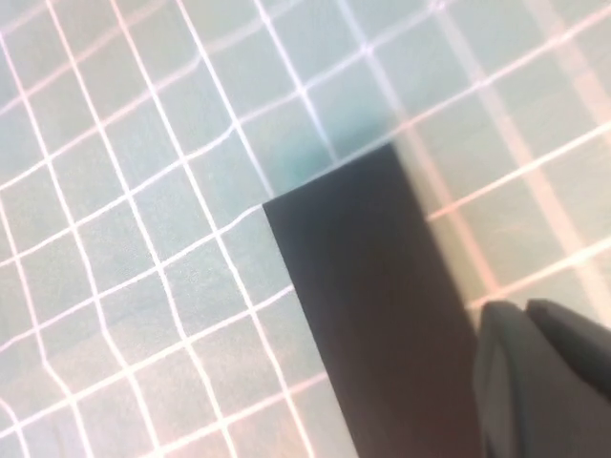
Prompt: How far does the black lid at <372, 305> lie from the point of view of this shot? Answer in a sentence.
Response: From the lens, the black lid at <372, 305> is about 0.254 m away.

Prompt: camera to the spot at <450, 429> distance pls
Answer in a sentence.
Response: The spot at <450, 429> has a depth from the camera of 0.240 m.

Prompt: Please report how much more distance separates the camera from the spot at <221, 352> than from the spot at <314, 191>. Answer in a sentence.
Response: Subtracting the depth of the spot at <314, 191> from that of the spot at <221, 352> gives 0.043 m.

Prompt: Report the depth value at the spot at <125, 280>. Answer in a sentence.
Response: The distance between the lens and the spot at <125, 280> is 0.332 m.

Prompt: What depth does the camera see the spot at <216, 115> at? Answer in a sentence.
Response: From the lens, the spot at <216, 115> is about 0.330 m away.

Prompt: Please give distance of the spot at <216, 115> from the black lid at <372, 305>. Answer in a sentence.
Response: distance from the spot at <216, 115> to the black lid at <372, 305> is roughly 0.149 m

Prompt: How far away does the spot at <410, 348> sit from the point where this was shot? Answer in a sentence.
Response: The photo places the spot at <410, 348> at a depth of 0.248 m.

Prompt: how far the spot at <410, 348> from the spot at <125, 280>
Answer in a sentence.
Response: Between the spot at <410, 348> and the spot at <125, 280>, the distance is 0.171 m.

